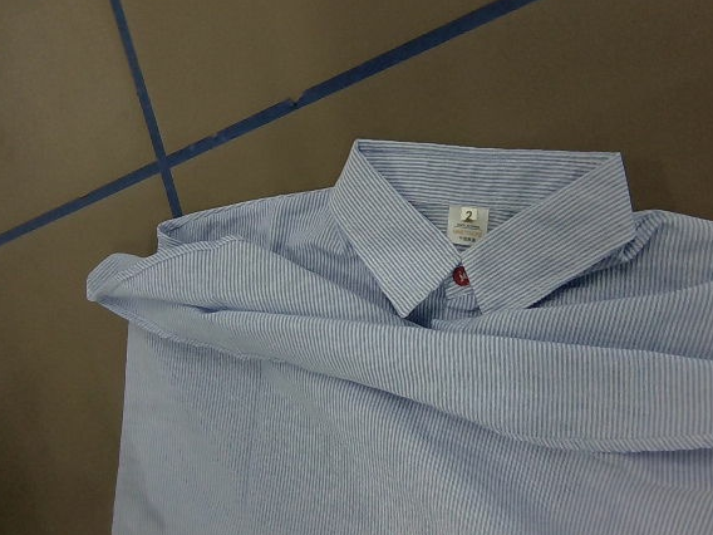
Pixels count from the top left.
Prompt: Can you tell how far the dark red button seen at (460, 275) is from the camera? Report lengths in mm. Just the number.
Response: 348

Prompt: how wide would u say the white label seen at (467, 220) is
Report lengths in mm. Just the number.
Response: 23

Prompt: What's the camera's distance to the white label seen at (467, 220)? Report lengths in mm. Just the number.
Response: 348

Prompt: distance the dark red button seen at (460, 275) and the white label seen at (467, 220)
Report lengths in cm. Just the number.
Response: 3.3

